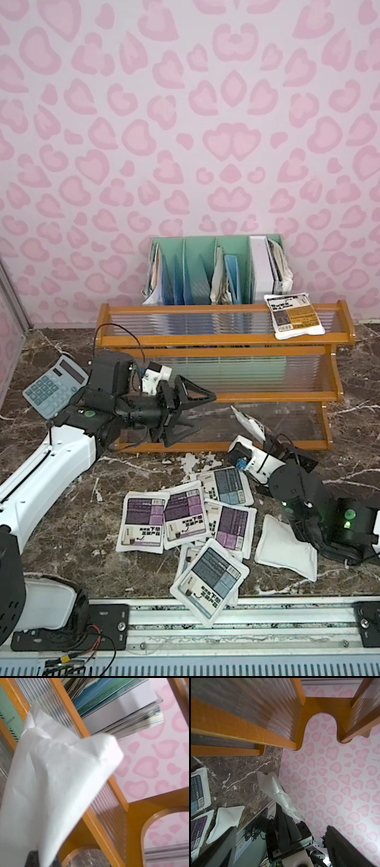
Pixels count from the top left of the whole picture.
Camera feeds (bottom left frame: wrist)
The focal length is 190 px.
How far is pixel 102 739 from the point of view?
10.1 centimetres

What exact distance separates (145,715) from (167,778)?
1.044 feet

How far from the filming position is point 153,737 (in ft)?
1.97

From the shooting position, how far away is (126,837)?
323 millimetres

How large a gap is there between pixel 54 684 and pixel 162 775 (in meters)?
0.48

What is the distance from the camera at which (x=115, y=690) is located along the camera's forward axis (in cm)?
38.3

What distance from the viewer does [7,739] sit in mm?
341

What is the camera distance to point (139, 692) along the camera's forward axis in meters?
0.38

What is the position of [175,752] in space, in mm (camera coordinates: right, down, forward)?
(221, -58, 621)

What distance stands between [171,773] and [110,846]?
1.470ft

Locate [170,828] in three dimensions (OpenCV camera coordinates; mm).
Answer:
(239, 172, 741)

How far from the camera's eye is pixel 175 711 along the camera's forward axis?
0.57m

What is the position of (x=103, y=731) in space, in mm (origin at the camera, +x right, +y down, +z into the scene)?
(16, -83, 421)

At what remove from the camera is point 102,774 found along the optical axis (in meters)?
0.10

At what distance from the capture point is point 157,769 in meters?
0.65

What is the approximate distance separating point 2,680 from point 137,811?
0.30 meters

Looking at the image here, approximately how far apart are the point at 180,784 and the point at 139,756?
0.475 feet

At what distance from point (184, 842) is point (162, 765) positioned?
28.3cm
